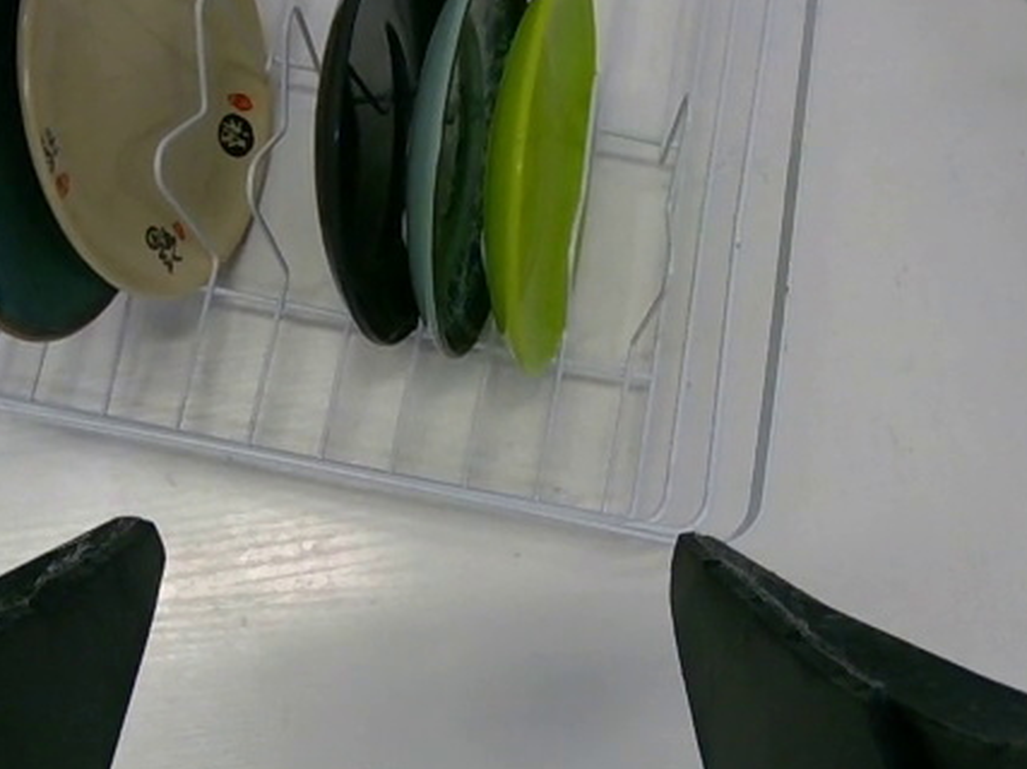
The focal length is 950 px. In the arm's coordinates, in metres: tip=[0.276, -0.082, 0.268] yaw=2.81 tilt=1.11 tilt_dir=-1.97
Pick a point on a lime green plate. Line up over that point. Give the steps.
Lime green plate: pixel (539, 128)
Spot straight below the gripper: (363, 615)
Offset right in the picture: about 0.048 m
Offset up in the picture: about 0.149 m
Picture right, in the arm's axes = (cos(yaw), sin(yaw)) = (cos(2.81), sin(2.81)) = (-0.946, 0.326)
Picture up, in the arm's axes = (-sin(yaw), cos(yaw)) = (-0.326, -0.946)
Move = offset right * picture right + offset up * picture up = 0.048 * (-0.946, 0.326) + 0.149 * (-0.326, -0.946) = (-0.094, -0.125) m
Goal = tip + move = (0.276, -0.082) + (-0.094, -0.125) = (0.182, -0.207) m
Length of the move = sqrt((-0.094)^2 + (-0.125)^2) = 0.156 m
Already lined up (within 0.02 m)? 0.156 >= 0.02, so no
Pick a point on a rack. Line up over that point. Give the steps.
Rack: pixel (643, 436)
Spot straight below the gripper: (363, 615)
Offset right in the picture: about 0.122 m
Offset up in the picture: about 0.080 m
Picture right, in the arm's axes = (cos(yaw), sin(yaw)) = (cos(2.81), sin(2.81)) = (-0.946, 0.326)
Picture up, in the arm's axes = (-sin(yaw), cos(yaw)) = (-0.326, -0.946)
Move = offset right * picture right + offset up * picture up = 0.122 * (-0.946, 0.326) + 0.080 * (-0.326, -0.946) = (-0.141, -0.036) m
Goal = tip + move = (0.276, -0.082) + (-0.141, -0.036) = (0.135, -0.118) m
Length of the move = sqrt((-0.141)^2 + (-0.036)^2) = 0.146 m
Already lined up (within 0.02 m)? 0.146 >= 0.02, so no
